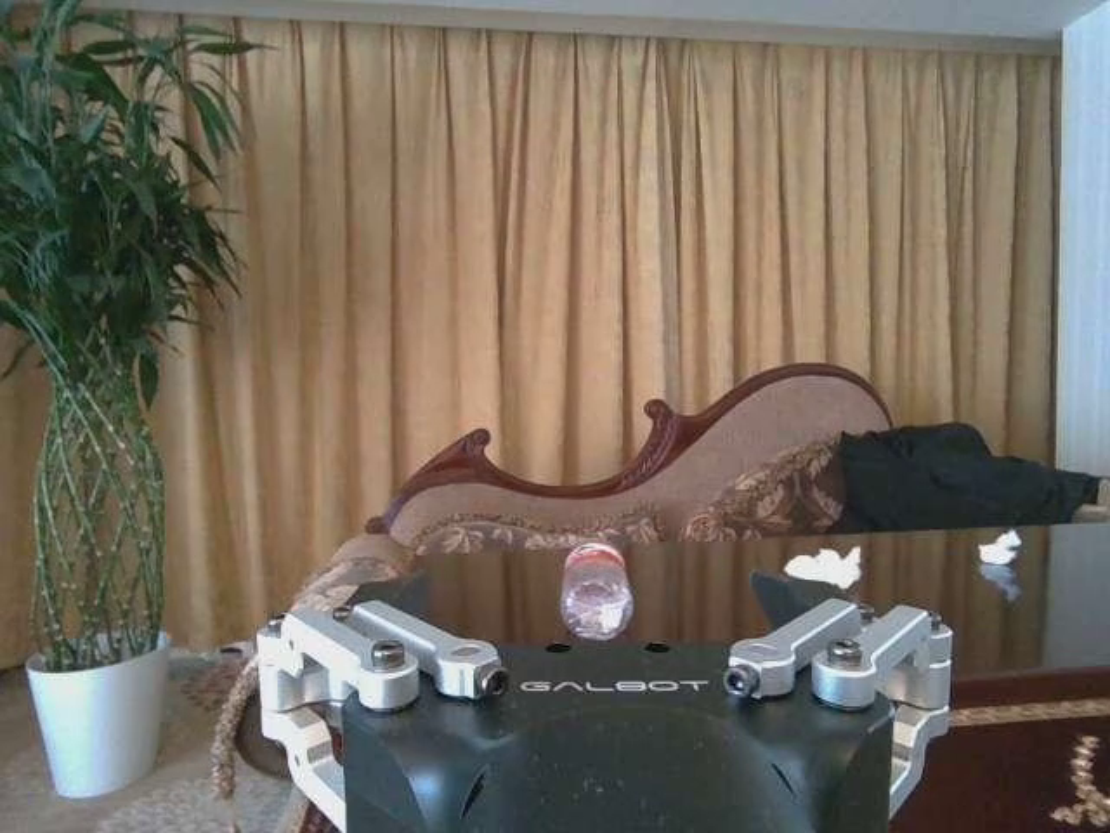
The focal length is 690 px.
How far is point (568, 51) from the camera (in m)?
2.568
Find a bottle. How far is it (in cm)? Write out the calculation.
Pixel: (595, 590)
Opposite edges: (561, 590), (632, 590)
Size in the image = 632 − 561 = 71 px
Real size ≈ 6.5 cm
Depth = focal length × real size ÷ size in the image = 690 × 6.5 ÷ 71 = 63.2 cm
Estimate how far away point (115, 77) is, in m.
2.042
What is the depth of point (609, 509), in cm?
203.9
